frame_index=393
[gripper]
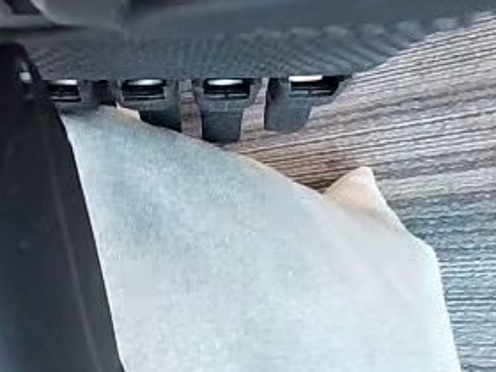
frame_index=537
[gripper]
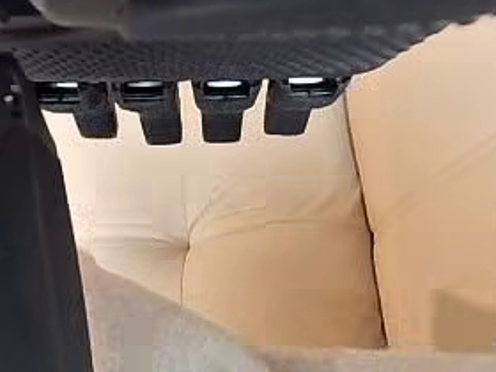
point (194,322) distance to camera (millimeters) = 130
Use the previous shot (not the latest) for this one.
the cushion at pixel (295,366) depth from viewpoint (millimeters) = 158
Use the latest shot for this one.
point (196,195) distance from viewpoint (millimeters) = 533
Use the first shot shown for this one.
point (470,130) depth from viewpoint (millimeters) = 435
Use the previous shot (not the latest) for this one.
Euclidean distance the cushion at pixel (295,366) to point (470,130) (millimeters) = 329
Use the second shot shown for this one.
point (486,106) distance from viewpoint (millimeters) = 395
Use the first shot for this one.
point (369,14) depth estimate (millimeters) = 67
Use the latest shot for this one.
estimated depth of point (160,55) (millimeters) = 76
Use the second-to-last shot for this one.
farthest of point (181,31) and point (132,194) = point (132,194)
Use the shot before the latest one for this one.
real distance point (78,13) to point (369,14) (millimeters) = 34
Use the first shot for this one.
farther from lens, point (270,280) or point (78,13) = point (270,280)
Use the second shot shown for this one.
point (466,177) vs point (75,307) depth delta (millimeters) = 332
